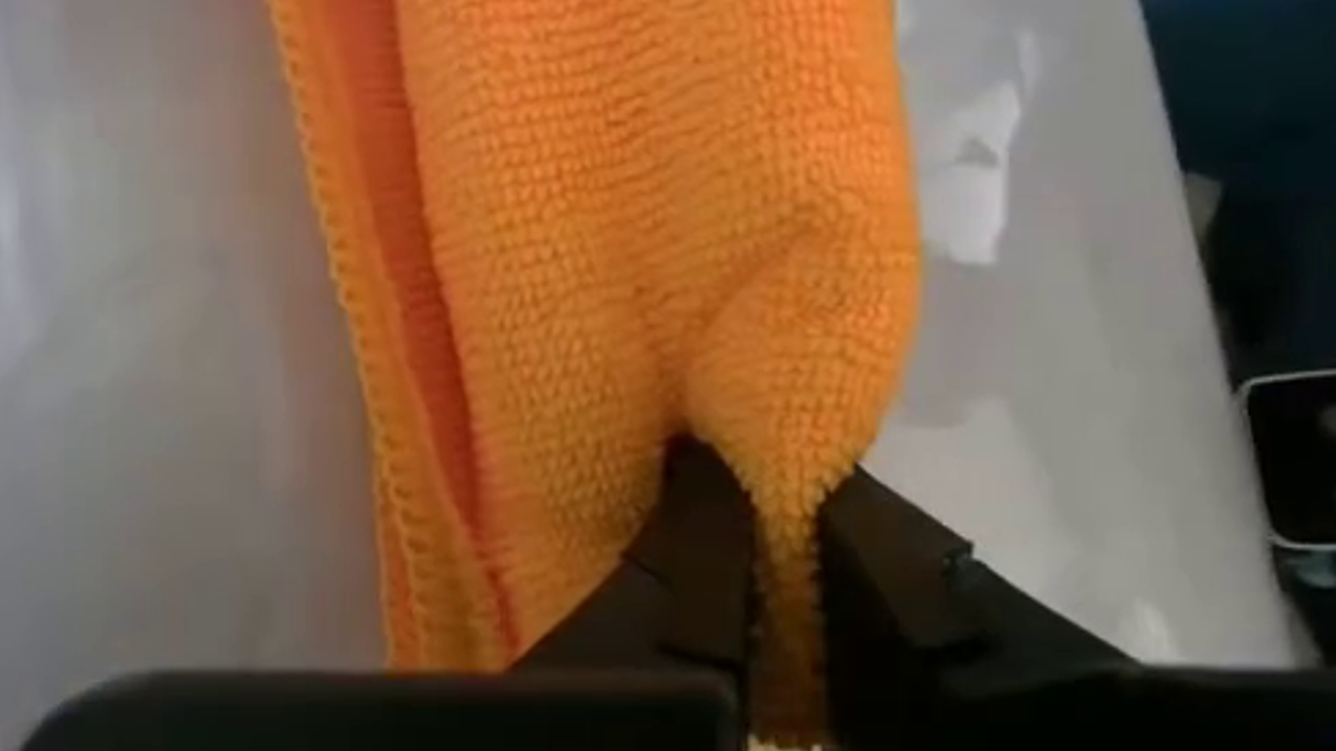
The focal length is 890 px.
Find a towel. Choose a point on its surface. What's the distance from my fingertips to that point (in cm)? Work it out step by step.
Where the fingertips would meet: pixel (769, 502), depth ≈ 11.0 cm
Towel: pixel (584, 26), depth ≈ 9.8 cm
Ahead = object depth - fingertip depth = 9.8 - 11.0 = -1.2 cm
Right of the fingertips ≈ -2.1 cm
Down from the fingertips ≈ -5.4 cm
Total distance = √(ahead² + right² + down²) = √((-1.2)² + (-2.1)² + (-5.4)²) = 5.9 cm
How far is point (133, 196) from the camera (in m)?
0.101
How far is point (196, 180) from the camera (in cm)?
10.5
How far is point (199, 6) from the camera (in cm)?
10.8
